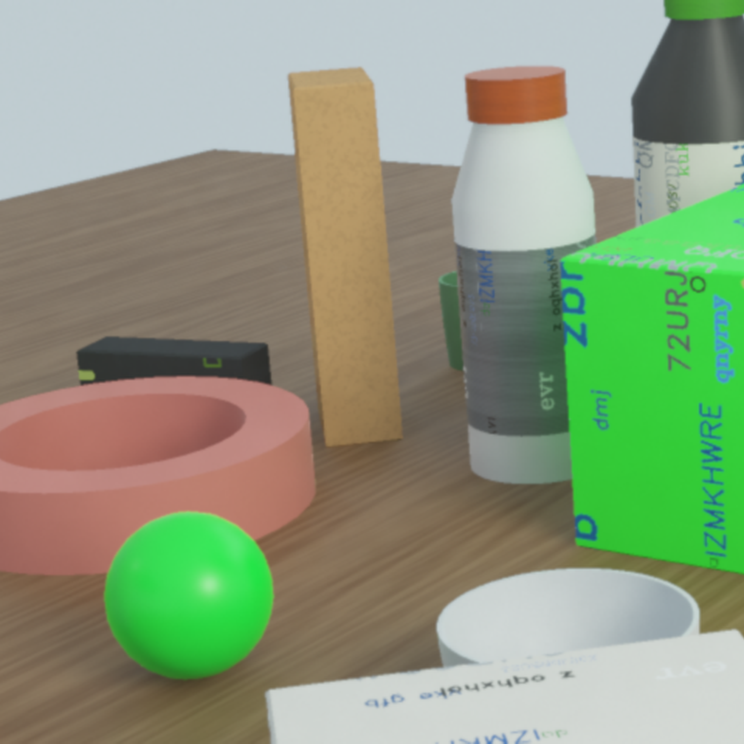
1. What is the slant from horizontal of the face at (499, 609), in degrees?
83
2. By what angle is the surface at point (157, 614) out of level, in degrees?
80
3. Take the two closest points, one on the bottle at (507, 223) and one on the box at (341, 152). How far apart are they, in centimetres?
3
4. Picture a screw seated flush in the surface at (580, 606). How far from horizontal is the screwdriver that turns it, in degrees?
10
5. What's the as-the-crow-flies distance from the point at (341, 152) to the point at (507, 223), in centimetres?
7
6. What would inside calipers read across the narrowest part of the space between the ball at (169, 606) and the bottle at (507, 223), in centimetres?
13
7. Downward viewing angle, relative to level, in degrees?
15
